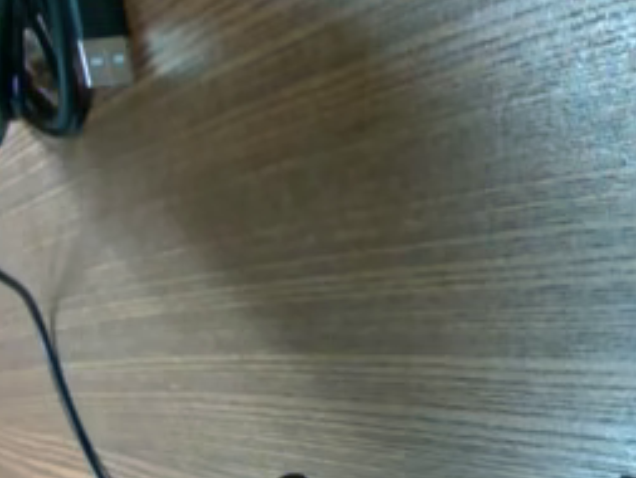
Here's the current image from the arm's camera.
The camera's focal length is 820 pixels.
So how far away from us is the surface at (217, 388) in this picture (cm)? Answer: 26.0 centimetres.
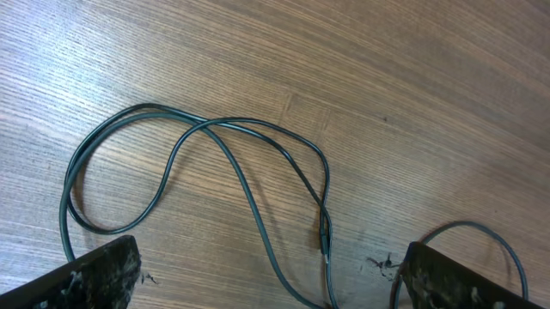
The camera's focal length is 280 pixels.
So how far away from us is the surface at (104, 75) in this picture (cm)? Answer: 19.7 centimetres.
